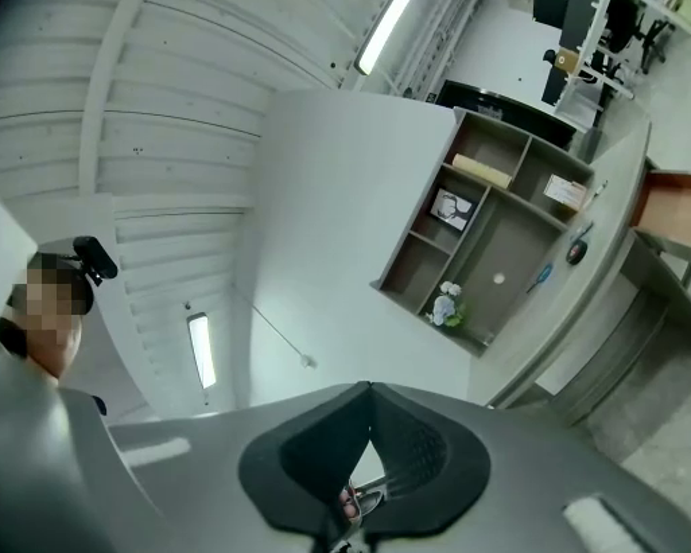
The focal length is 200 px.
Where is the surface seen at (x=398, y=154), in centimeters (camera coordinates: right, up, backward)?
(24.9, 61.5, -90.8)

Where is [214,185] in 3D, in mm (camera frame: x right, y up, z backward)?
(-1132, 780, -1547)

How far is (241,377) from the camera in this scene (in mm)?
2609

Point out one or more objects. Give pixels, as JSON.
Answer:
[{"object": "drawer", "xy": [678, 203]}]

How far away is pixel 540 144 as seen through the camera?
0.478 metres

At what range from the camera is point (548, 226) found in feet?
1.887

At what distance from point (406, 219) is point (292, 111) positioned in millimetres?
1226

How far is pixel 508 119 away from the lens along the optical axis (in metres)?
2.308

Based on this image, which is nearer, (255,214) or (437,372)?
(437,372)

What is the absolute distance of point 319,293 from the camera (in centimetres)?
137.4

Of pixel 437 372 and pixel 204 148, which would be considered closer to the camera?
pixel 437 372

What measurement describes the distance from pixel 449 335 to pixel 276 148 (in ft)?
5.603

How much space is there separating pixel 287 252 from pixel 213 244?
917 millimetres

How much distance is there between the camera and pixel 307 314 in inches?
58.57

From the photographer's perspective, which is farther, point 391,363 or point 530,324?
point 391,363

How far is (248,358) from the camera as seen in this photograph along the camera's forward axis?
231.5cm

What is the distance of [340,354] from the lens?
1376mm

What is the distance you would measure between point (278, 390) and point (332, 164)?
88.20 inches
